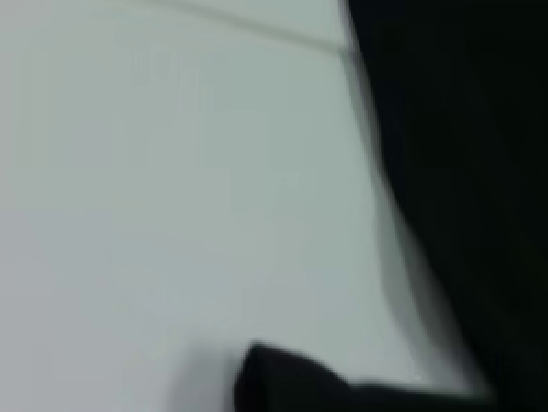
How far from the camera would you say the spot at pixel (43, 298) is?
0.256m
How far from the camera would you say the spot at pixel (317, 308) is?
0.291m
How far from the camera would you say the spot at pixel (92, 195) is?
0.282m
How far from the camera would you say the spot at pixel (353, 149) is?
0.341m
